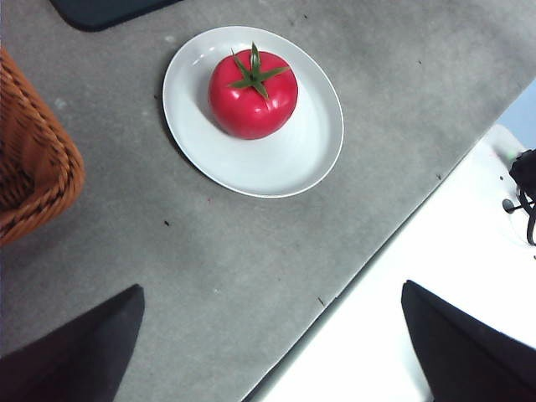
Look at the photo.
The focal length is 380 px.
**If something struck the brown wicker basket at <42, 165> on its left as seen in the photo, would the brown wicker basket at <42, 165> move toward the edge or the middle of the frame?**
The middle.

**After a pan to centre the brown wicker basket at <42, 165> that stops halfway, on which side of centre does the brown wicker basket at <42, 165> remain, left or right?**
Left.

